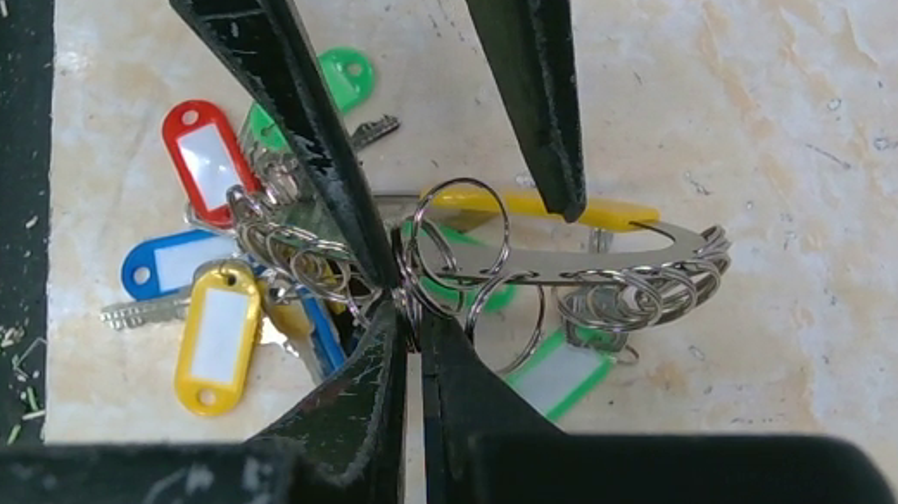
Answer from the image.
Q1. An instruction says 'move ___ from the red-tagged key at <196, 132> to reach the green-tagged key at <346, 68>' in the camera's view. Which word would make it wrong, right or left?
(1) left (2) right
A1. 1

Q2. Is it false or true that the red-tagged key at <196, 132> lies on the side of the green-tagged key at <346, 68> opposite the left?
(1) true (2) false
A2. 2

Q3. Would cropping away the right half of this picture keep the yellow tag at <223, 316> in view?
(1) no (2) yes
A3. 2

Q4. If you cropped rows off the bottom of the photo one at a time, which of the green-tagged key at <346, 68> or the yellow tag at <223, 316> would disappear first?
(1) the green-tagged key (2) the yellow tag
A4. 2

